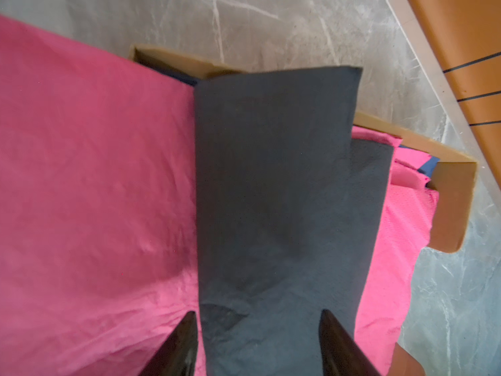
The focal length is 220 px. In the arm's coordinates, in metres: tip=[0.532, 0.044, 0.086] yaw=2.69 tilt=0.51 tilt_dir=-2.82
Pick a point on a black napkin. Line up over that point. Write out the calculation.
Black napkin: pixel (276, 207)
Spot straight below the gripper: (251, 306)
Offset right in the picture ≈ 0.012 m
Offset up in the picture ≈ 0.044 m
Picture right, in the arm's axes = (cos(yaw), sin(yaw)) = (cos(2.69), sin(2.69)) = (-0.900, 0.436)
Picture up, in the arm's axes = (-sin(yaw), cos(yaw)) = (-0.436, -0.900)
Move = offset right * picture right + offset up * picture up = 0.012 * (-0.900, 0.436) + 0.044 * (-0.436, -0.900) = (-0.030, -0.034) m
Target = tip + move = (0.532, 0.044) + (-0.030, -0.034) = (0.502, 0.010) m
Length of the move = sqrt((-0.030)^2 + (-0.034)^2) = 0.045 m
Lined up before moving (within 0.02 m)? 0.045 >= 0.02, so no
